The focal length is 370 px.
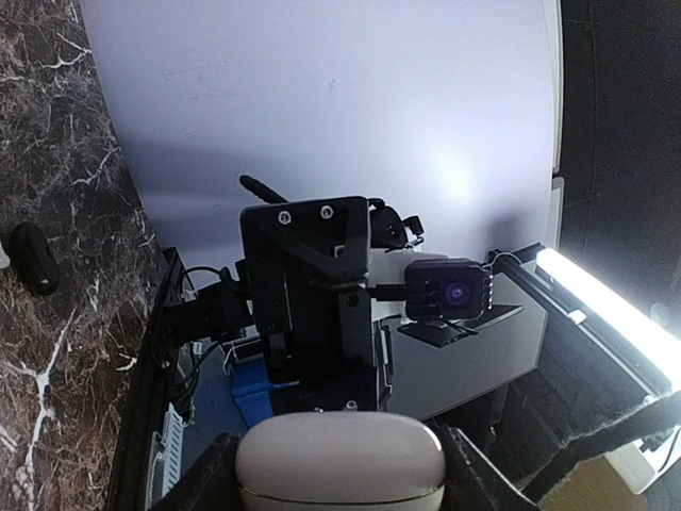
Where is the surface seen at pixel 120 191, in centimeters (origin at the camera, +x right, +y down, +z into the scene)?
(-32.7, -10.3, 49.5)

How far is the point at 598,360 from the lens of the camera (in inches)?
21.82

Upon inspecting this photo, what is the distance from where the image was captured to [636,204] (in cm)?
228.1

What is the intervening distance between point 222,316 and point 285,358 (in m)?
0.315

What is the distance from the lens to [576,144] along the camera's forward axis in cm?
255.1

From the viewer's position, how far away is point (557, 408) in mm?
3270

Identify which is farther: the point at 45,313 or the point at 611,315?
the point at 611,315

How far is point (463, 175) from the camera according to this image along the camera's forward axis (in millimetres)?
783

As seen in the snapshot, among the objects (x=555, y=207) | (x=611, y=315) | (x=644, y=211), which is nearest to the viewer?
(x=611, y=315)

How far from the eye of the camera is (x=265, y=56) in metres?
0.581

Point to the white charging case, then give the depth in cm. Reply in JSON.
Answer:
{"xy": [341, 459], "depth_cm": 7.1}

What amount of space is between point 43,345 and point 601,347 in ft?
2.700

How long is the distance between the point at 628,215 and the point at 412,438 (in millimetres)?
3460

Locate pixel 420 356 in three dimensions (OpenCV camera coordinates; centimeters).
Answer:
(33.3, 36.8, 130.6)

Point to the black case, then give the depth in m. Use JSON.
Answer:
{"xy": [34, 259], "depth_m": 0.233}

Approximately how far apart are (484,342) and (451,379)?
21.3 cm

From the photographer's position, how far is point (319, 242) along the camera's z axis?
0.186m

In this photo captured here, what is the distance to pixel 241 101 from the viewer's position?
611 millimetres

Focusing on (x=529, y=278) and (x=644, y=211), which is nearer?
(x=529, y=278)
